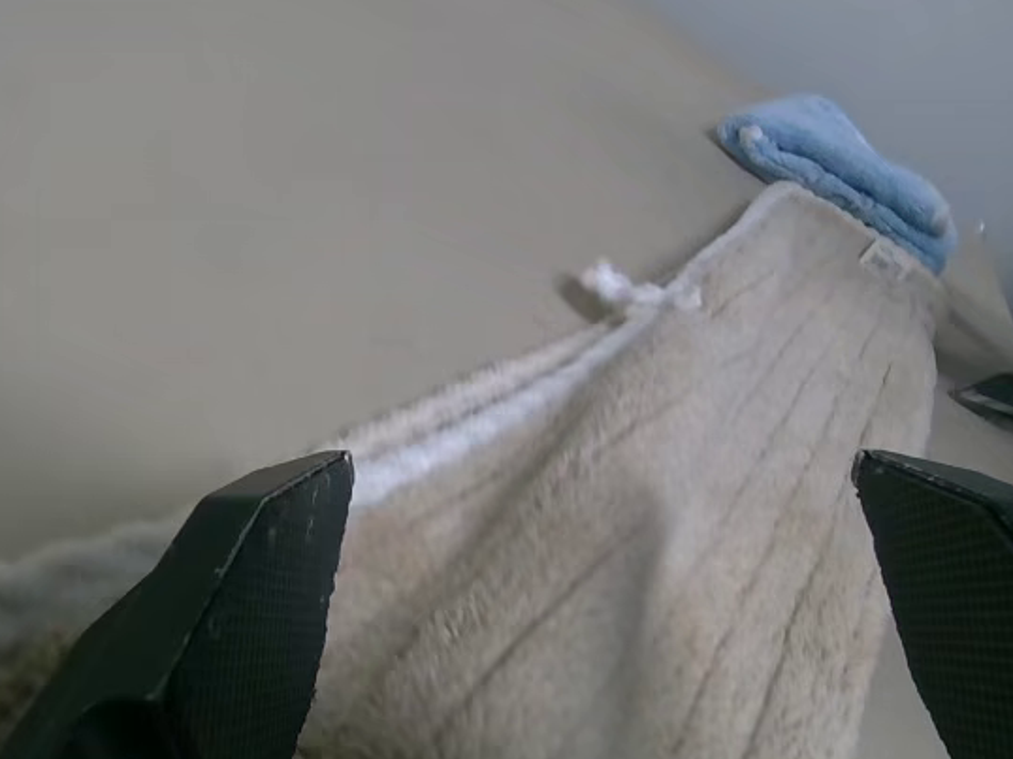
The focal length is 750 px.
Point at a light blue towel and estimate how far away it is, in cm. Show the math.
Position in the image: (799, 140)
Endpoints: (745, 111), (952, 226)
Apparent span = √((952 - 745)² + (226 - 111)²) = 237 px
True span ≈ 14.7 cm
Distance = focal length · true span / apparent span = 750 · 14.7 / 237 = 46.5 cm
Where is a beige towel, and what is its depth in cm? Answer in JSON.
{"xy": [605, 622], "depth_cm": 13.6}
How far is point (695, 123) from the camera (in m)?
0.478
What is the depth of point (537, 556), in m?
0.140
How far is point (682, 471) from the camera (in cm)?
18.4
